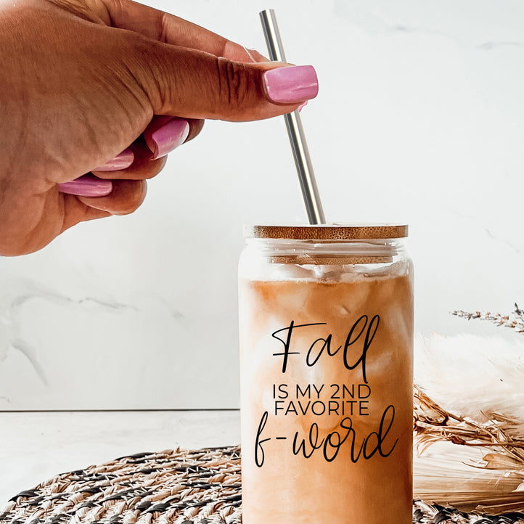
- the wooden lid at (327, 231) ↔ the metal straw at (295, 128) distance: 72 mm.
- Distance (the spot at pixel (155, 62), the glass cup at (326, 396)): 151 mm.
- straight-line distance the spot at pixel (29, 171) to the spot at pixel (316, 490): 185 mm.
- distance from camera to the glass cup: 490 mm.
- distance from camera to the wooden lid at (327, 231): 478 mm.
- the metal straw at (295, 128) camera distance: 528 mm.
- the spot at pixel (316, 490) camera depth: 494 mm.
